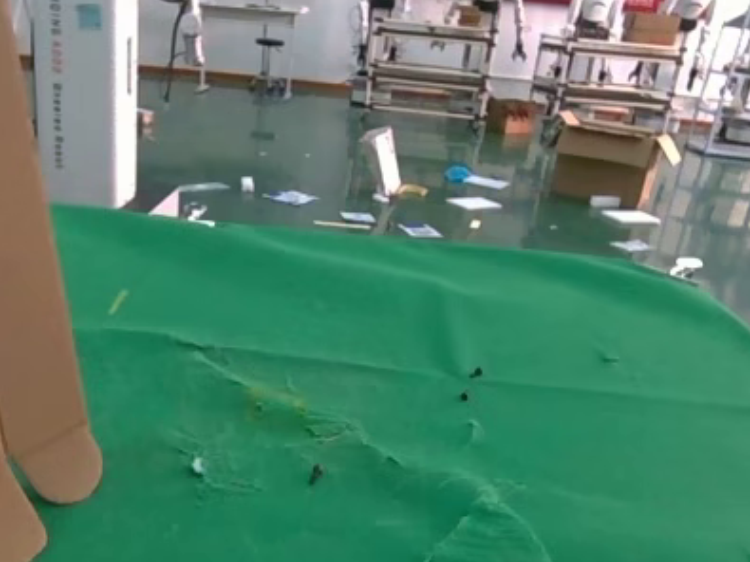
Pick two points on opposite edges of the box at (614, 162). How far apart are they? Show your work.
Real size ≈ 55.0 cm
Edge pixels: (557, 153), (655, 170)
Size in the image = √((655 − 557)² + (170 − 153)²) = 99 px
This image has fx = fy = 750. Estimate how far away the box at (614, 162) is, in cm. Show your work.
Depth = focal length × real size / size in the image = 750 × 55.0 / 99 = 416.7 cm
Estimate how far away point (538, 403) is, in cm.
50.5
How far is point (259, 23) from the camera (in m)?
6.480
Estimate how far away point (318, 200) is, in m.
3.953
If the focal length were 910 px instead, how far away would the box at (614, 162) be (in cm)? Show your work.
Depth = focal length × real size / size in the image = 910 × 55.0 / 99 = 505.6 cm
